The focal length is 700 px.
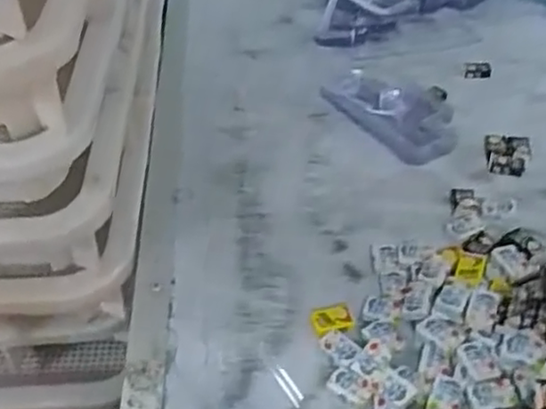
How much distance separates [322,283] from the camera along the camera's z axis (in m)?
0.48

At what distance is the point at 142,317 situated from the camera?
465mm

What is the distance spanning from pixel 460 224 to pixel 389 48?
0.27m

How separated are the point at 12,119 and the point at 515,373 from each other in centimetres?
32.2

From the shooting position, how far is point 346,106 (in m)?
0.63

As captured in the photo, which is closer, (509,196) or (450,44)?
(509,196)

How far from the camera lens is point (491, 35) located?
71.4 cm

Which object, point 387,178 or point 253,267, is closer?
point 253,267

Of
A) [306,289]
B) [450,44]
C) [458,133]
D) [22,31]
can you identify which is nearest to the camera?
[22,31]

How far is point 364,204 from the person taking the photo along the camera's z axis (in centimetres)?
53.9

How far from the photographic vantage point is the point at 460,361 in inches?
16.15

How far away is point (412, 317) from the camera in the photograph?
0.44m

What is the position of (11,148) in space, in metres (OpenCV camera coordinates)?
(-0.153, -0.033, 0.407)

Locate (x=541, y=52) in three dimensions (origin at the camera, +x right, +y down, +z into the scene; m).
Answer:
(0.271, -0.154, 0.699)

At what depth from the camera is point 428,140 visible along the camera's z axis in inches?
22.76

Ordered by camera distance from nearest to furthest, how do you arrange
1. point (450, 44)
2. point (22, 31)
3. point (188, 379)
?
point (22, 31) → point (188, 379) → point (450, 44)

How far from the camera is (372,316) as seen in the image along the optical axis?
44.8 cm

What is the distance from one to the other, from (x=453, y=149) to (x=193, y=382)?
292 mm

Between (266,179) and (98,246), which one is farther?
(266,179)

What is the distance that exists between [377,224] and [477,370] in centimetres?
14.9

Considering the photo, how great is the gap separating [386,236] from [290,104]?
193 millimetres

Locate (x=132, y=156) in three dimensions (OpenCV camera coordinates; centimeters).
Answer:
(-11.8, -4.0, 58.4)

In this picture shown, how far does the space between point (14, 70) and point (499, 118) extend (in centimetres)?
41.4
